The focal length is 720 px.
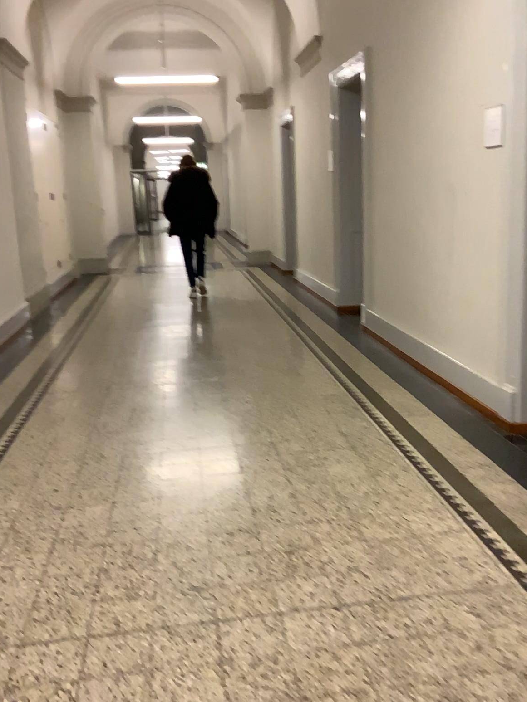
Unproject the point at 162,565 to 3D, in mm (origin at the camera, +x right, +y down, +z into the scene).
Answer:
(-367, 782, 2688)

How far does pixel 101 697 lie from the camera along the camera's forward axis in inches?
78.9

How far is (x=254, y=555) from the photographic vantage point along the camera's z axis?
2.73 m

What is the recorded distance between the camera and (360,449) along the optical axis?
12.3 ft

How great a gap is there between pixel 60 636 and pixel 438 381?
3173mm

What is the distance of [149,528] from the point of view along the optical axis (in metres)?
2.99

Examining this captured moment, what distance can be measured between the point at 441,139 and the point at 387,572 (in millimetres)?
2956

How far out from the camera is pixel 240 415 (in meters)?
4.35

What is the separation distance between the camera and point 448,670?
2034 millimetres

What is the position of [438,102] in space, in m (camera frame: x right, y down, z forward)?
(1.11, -1.58, 4.52)

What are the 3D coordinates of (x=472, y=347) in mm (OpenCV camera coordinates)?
(1289, -21, 4437)

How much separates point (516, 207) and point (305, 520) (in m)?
1.93

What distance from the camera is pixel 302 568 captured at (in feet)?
8.56

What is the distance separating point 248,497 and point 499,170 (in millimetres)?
2138

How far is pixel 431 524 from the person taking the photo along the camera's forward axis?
2.90 metres

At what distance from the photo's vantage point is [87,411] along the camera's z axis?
4.50 meters
